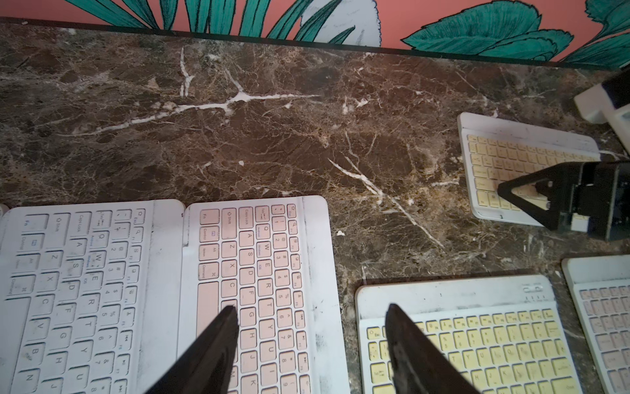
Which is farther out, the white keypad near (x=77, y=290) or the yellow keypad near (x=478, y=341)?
The yellow keypad is the more distant one.
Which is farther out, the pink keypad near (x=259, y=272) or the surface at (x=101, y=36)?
The surface at (x=101, y=36) is the more distant one.
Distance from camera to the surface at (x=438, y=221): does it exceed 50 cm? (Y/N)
N
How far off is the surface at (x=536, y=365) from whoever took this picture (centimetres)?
Approximately 24.4 cm.
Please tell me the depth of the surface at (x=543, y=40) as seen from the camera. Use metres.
Depth: 0.384 m.
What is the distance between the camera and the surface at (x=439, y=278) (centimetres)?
I'd estimate 25.5 cm.
